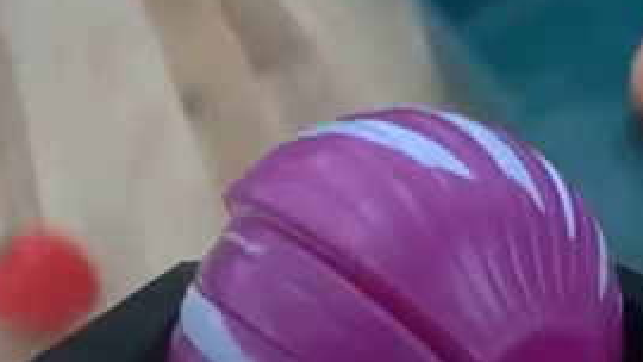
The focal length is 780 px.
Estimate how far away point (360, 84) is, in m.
0.408
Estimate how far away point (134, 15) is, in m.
0.491
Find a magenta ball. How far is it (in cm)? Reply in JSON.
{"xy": [394, 346], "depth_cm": 6.6}
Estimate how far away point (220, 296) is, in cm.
7.3
